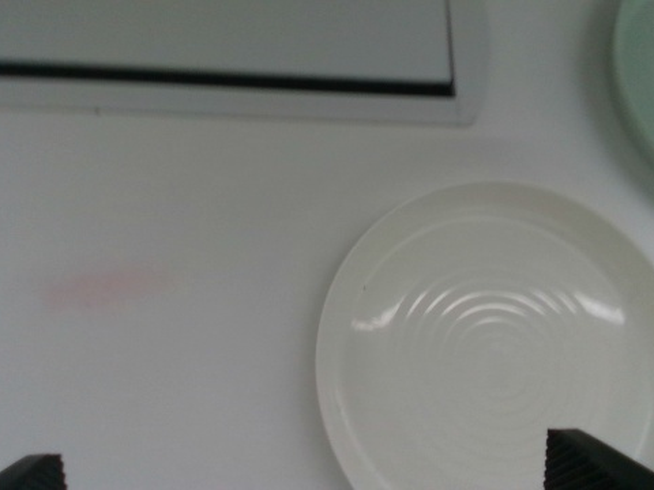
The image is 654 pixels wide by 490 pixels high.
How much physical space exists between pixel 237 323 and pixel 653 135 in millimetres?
256

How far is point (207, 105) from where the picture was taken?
334 mm

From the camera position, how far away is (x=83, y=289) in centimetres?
30.8

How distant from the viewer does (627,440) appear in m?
0.304

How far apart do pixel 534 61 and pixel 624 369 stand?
0.586ft

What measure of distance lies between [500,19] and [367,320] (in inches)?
7.70

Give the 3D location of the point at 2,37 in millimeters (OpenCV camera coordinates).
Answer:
(-172, -110, 334)

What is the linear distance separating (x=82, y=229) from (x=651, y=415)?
11.86 inches

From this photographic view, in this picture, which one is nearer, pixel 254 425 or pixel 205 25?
pixel 254 425

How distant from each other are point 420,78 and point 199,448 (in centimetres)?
22.8

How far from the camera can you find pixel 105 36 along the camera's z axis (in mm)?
339

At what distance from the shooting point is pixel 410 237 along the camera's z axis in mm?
325

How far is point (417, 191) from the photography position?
333 mm

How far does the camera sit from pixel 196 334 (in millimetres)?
305

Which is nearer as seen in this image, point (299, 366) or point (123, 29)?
point (299, 366)

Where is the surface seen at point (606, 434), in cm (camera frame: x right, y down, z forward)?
(13.9, 9.4, 30.3)

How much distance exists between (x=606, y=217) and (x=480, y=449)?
0.477 ft

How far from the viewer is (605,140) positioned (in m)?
0.348

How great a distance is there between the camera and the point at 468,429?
11.84 inches

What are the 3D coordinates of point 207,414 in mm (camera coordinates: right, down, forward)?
(-57, 81, 297)

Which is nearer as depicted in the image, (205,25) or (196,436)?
(196,436)
